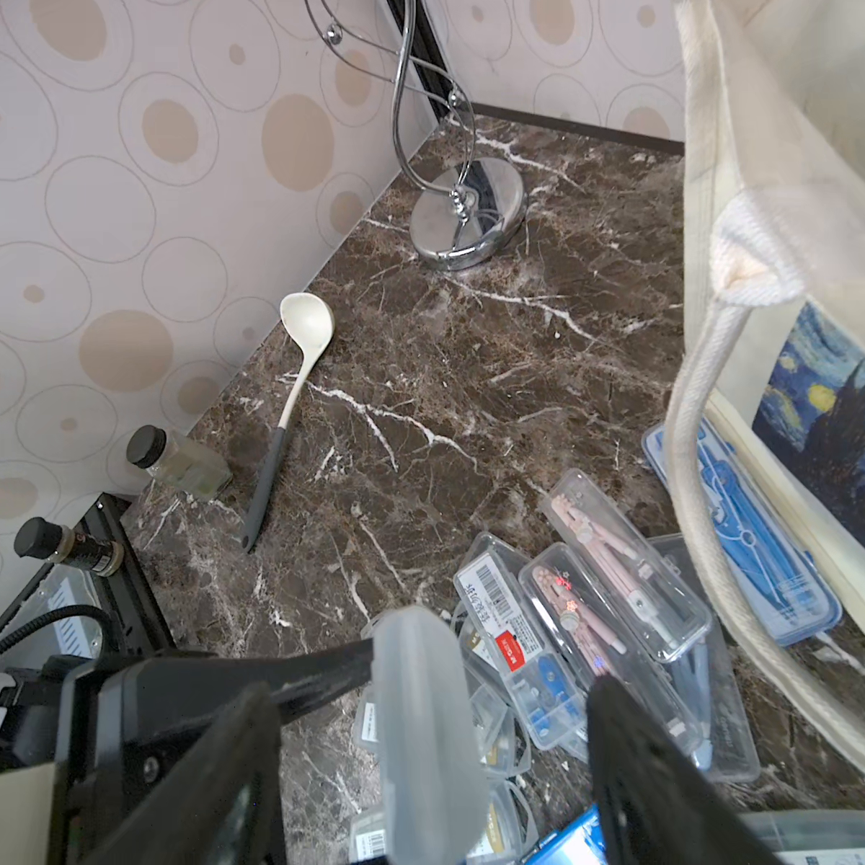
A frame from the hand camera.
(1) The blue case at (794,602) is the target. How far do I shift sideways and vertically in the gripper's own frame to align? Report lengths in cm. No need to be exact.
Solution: It's 23 cm to the right and 14 cm down in the gripper's frame.
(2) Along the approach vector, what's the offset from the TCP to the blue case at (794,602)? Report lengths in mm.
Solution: 166 mm.
